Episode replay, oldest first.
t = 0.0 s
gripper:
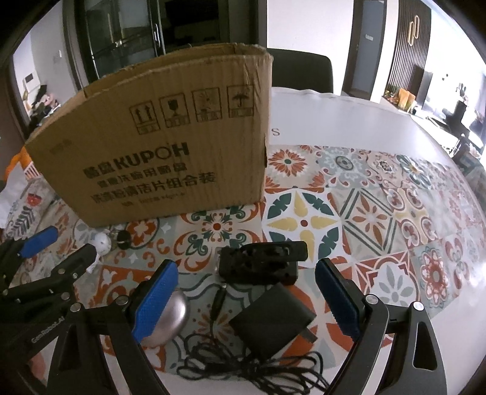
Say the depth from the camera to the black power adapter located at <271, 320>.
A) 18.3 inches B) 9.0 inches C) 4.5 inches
C
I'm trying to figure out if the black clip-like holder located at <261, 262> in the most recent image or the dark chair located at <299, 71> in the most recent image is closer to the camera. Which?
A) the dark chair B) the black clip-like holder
B
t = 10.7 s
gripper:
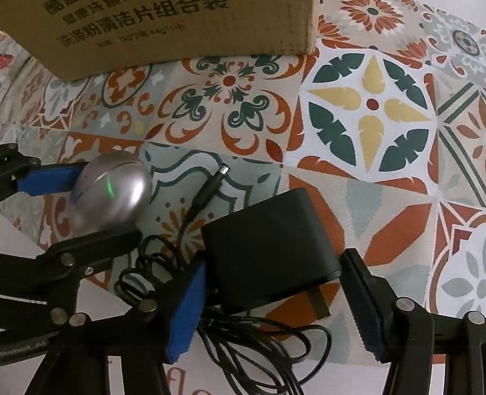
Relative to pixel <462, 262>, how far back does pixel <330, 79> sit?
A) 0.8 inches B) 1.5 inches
B
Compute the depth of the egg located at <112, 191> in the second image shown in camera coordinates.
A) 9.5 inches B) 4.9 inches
B
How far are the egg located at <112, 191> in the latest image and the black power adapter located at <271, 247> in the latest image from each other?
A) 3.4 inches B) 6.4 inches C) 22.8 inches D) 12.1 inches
A
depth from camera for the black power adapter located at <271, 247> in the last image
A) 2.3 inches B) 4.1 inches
B
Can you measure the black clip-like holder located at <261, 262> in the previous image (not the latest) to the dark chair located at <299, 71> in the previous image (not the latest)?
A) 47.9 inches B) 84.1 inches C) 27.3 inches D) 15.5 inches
C
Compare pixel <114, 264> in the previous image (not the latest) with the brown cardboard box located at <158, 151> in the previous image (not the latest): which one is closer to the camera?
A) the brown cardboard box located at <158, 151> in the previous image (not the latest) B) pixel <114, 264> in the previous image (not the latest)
A
